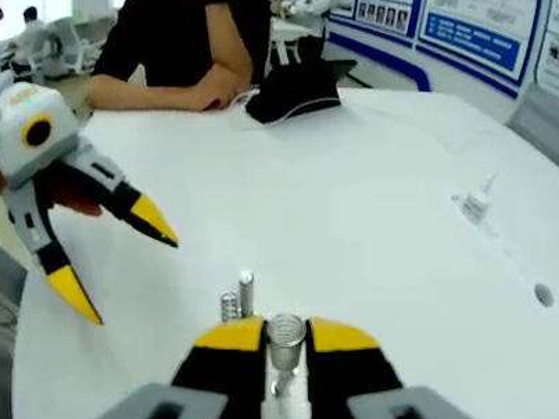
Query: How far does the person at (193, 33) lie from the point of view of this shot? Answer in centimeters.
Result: Approximately 58 centimeters
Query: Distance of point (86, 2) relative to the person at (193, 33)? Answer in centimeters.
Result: Approximately 413 centimeters
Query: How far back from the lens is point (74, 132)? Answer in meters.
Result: Approximately 0.19 meters
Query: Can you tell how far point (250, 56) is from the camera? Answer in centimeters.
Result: Approximately 64 centimeters
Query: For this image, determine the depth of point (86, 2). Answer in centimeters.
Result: Approximately 267 centimeters
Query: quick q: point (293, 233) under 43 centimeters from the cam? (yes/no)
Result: Yes
